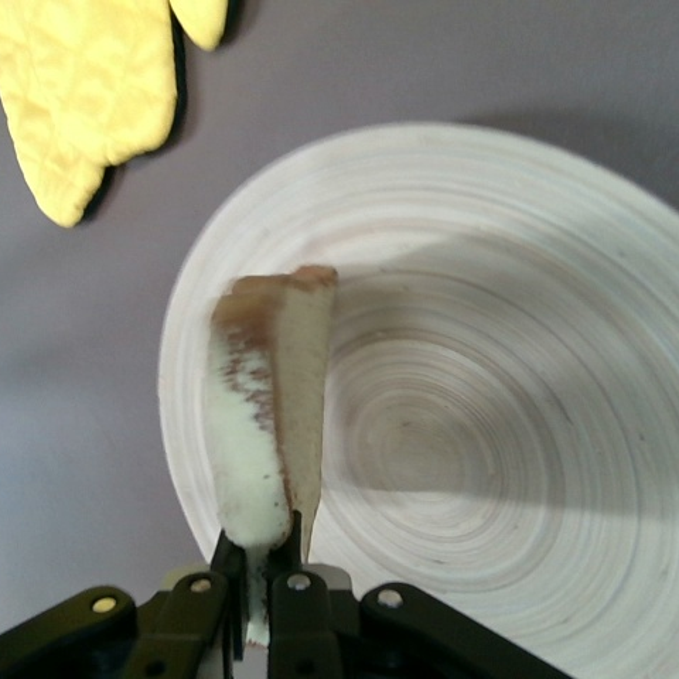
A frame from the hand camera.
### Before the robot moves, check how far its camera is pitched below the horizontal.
54°.

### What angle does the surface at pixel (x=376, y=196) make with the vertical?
72°.

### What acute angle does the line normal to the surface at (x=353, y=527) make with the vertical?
4°.

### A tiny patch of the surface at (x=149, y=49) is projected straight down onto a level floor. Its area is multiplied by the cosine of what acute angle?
17°.

